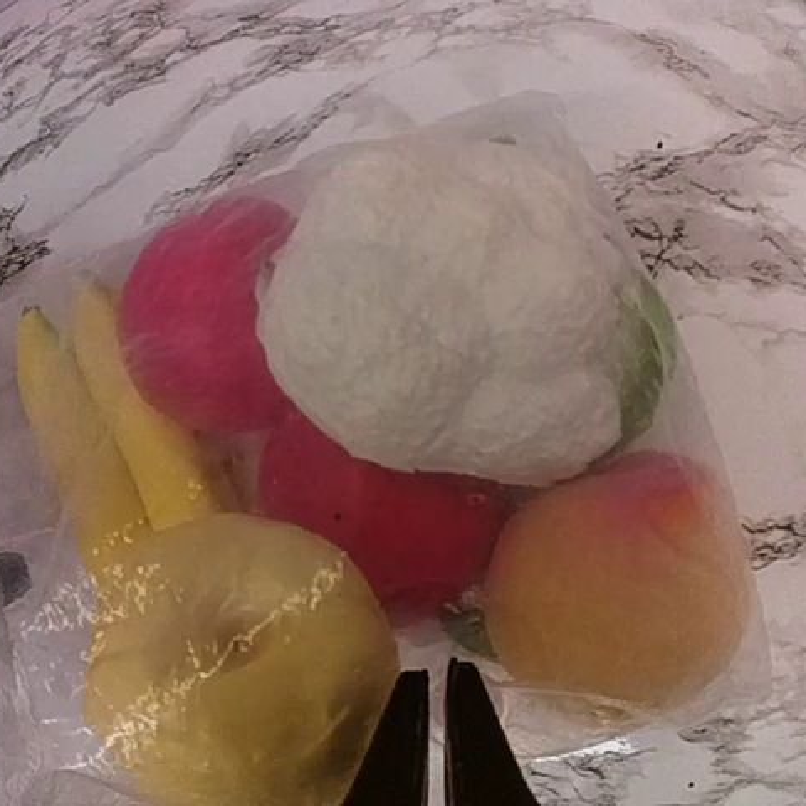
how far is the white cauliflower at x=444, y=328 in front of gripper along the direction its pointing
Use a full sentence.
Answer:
The axial distance from the jaws to the white cauliflower at x=444, y=328 is 5.7 cm.
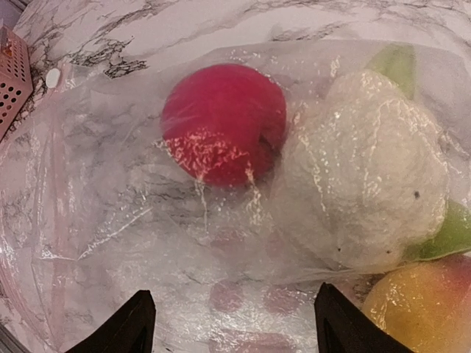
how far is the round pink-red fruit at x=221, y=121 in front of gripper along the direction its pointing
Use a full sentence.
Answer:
The axial distance from the jaws to the round pink-red fruit at x=221, y=121 is 6.5 cm.
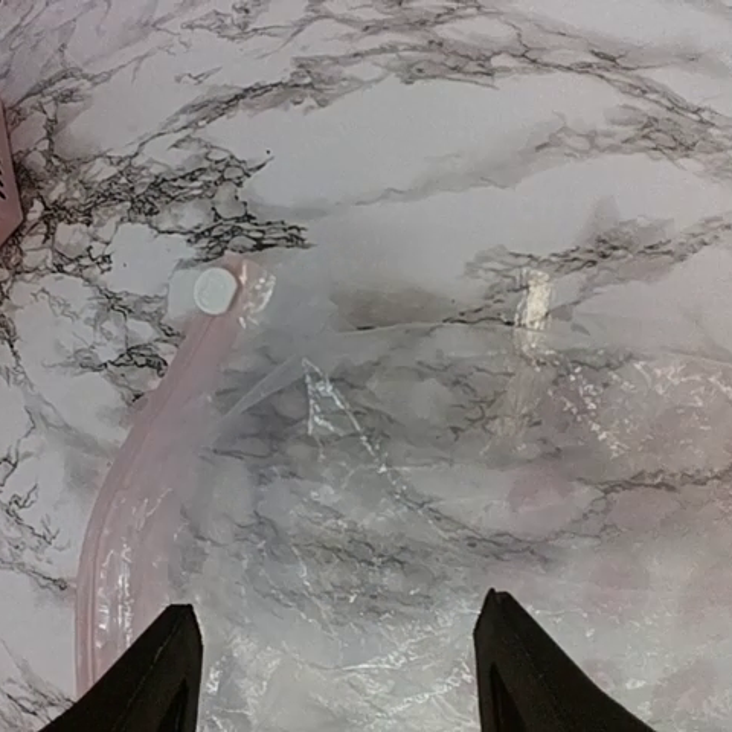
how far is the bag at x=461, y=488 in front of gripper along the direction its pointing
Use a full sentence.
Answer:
The axial distance from the jaws to the bag at x=461, y=488 is 9.0 cm.
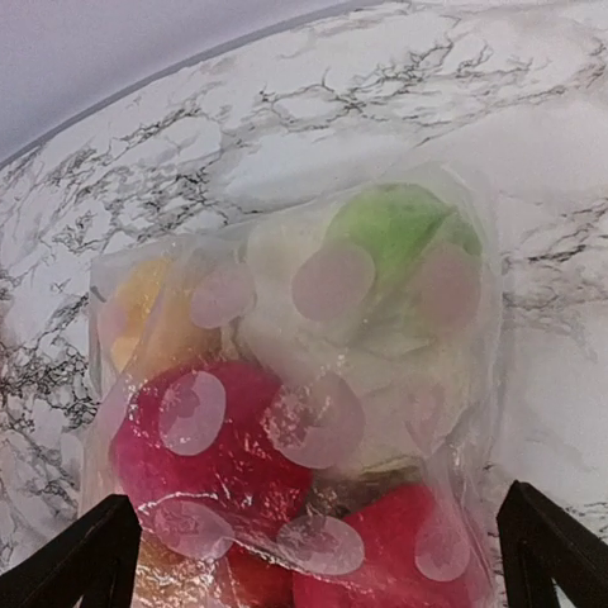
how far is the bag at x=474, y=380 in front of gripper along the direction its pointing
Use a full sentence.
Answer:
The axial distance from the jaws to the bag at x=474, y=380 is 8.8 cm.
